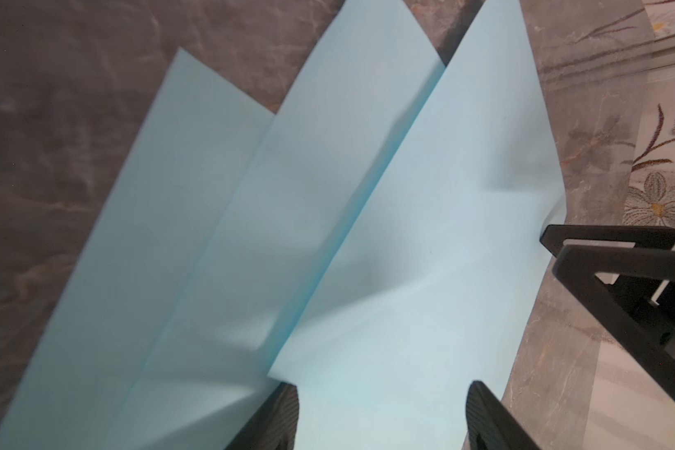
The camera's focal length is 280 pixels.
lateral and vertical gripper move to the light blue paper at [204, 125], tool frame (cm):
4.3 to the left and 8.1 up
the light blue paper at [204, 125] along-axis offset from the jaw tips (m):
0.011
